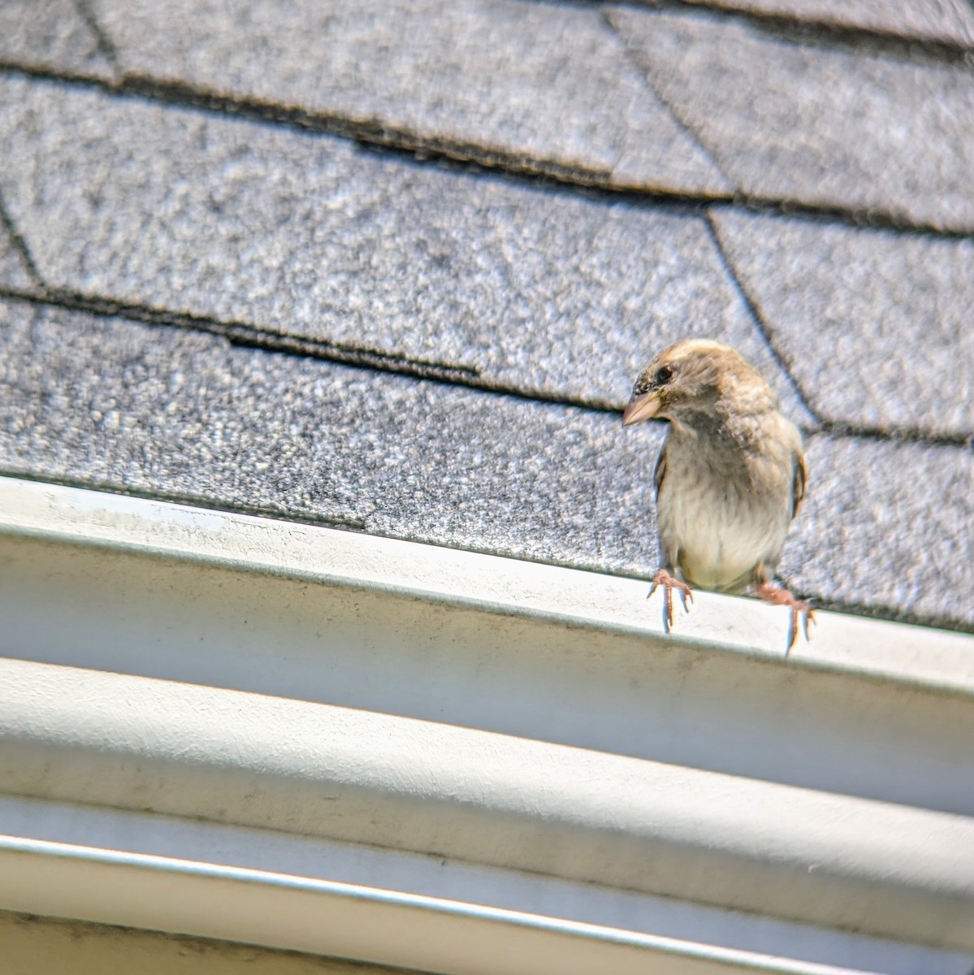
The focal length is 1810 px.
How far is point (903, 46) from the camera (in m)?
0.525
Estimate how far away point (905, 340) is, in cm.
47.4
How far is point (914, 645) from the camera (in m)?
0.396
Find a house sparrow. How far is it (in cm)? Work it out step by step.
Position in the image: (721, 476)
Edge pixels: (695, 338), (785, 654)
Size in the image = sqrt((785 - 695)^2 + (654 - 338)^2) = 329 px
Actual size ≈ 10.5 cm
Depth = focal length * actual size / size in the image = 1810 * 10.5 / 329 = 57.8 cm
